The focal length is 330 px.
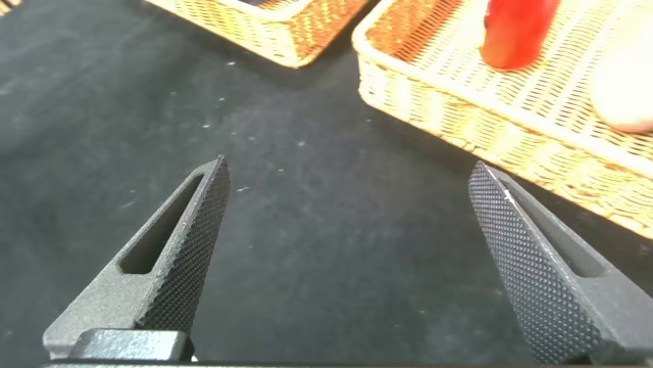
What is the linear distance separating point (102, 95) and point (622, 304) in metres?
0.522

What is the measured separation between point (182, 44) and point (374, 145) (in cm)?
31.1

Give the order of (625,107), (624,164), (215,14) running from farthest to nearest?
1. (215,14)
2. (625,107)
3. (624,164)

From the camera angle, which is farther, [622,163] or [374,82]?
[374,82]

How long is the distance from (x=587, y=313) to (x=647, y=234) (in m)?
0.238

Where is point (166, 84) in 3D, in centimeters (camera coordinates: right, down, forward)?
(-19.6, -12.8, 41.1)

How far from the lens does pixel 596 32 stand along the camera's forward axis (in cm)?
31.6

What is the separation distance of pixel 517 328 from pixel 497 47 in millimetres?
233

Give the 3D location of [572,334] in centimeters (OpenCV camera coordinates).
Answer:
(5.6, 3.3, 7.4)

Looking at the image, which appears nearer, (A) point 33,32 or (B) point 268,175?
(B) point 268,175

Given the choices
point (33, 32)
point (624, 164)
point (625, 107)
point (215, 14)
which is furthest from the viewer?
point (33, 32)

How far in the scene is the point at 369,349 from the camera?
237 mm

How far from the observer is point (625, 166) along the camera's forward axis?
19.8 centimetres

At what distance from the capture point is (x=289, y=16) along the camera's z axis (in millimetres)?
318

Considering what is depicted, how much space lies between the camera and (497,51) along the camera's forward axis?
0.296 metres

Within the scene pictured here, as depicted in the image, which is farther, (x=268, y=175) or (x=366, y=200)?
(x=268, y=175)

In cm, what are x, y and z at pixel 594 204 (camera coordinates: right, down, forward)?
(19.9, 1.3, 24.2)

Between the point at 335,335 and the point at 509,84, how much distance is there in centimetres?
27.2

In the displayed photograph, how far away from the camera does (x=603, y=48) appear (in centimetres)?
30.7

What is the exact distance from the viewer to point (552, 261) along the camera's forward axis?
0.267 ft

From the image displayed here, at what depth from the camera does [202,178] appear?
11.2 centimetres

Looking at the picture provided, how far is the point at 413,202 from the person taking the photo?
0.279 m

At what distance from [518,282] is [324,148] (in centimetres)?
24.0
